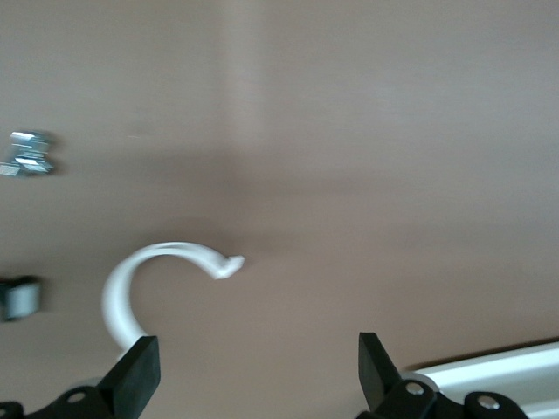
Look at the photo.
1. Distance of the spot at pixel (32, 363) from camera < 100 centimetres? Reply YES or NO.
YES
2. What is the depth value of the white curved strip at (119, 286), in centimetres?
approximately 41.6 centimetres
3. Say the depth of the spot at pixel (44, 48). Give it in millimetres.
approximately 359 millimetres
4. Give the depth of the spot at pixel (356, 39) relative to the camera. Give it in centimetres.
approximately 35.6 centimetres
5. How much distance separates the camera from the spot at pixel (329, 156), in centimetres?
approximately 38.7 centimetres
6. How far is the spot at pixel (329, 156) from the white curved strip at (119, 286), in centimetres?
approximately 30.1 centimetres
